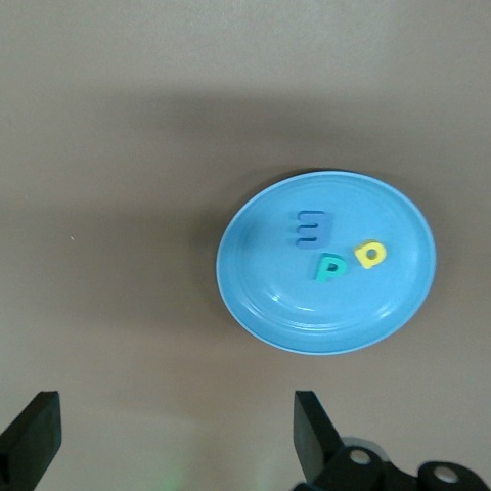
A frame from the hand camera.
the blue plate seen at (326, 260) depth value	0.375 m
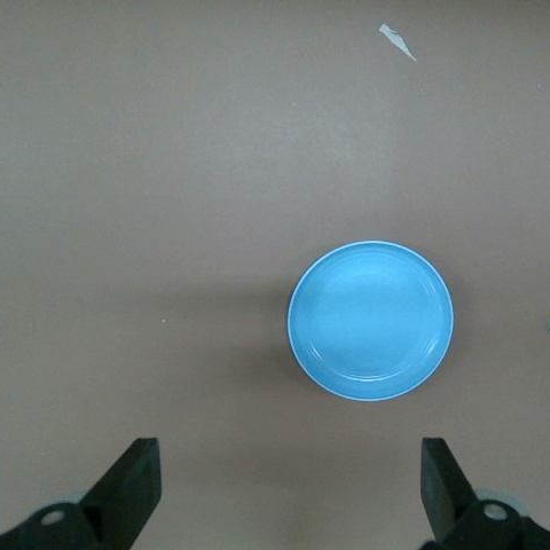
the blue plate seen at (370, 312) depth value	0.543 m
